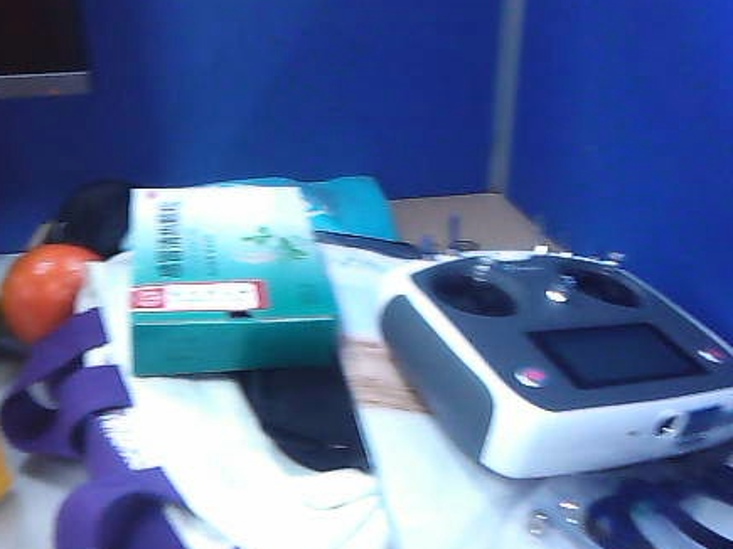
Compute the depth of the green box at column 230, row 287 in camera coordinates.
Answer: about 40.4 cm
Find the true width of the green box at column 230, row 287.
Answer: about 10.3 cm
